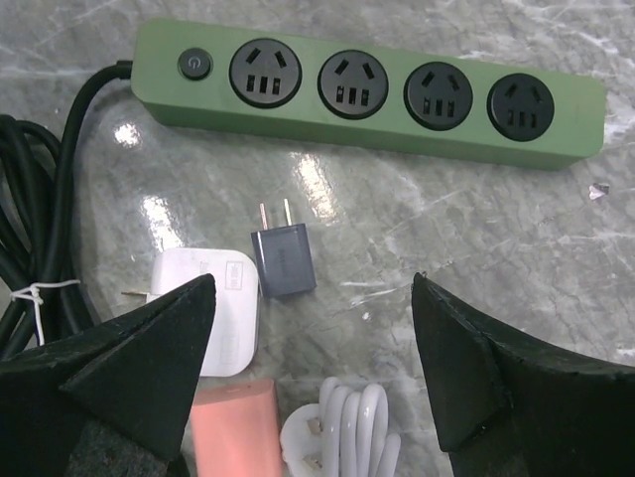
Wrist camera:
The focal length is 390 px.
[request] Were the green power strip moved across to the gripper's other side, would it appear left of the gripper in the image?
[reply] no
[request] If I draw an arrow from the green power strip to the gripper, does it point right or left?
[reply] right
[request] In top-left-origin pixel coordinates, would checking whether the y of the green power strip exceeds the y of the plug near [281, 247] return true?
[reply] no
